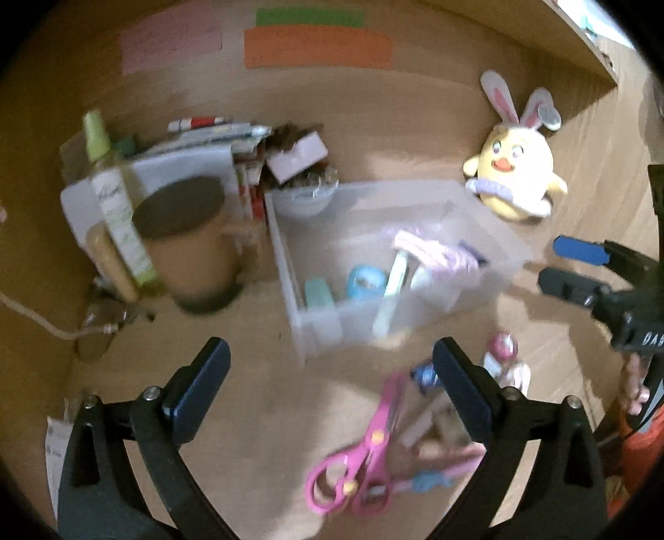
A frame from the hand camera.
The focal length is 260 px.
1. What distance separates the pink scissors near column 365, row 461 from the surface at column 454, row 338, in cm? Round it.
15 centimeters
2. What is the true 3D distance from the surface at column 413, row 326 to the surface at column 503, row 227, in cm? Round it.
16 centimeters
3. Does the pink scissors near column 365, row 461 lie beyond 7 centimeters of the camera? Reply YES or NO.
YES
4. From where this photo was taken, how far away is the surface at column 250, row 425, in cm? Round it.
17 centimeters
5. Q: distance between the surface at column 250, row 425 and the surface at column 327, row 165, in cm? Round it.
33 centimeters
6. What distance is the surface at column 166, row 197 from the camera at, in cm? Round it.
19 centimeters
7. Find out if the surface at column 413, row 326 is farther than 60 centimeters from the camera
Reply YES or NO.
NO
